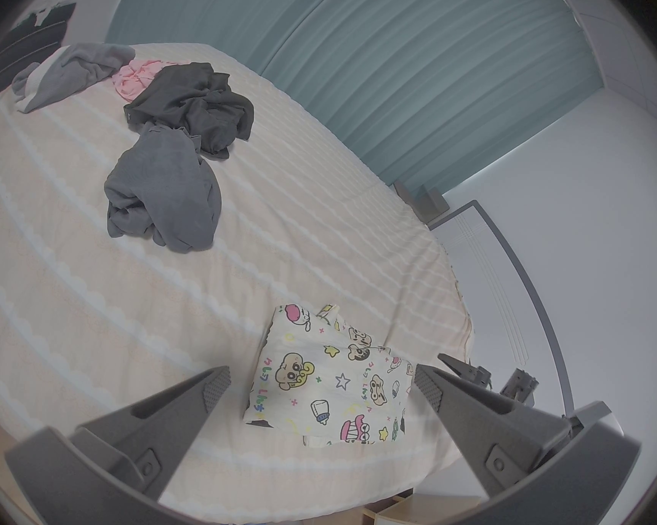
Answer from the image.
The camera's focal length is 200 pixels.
What is the distance between the camera and pixel column 398, row 396?
30.4 centimetres
What is the distance between pixel column 398, row 396 and pixel column 227, row 207, measured point to point?
44.7 centimetres
Pixel column 333, row 174 or pixel column 293, row 416: which one is nearer the camera?
pixel column 293, row 416
Which is more close to camera, pixel column 362, row 305 or pixel column 227, row 207?
pixel column 227, row 207
How far is pixel column 403, row 330 from me, looking through this camera?
49.8 centimetres
Need depth of pixel column 312, row 415 from the camera.
18.9 centimetres
In three-dimensional space, how far apart are pixel column 362, row 305 and pixel column 312, row 415?
26.5 centimetres
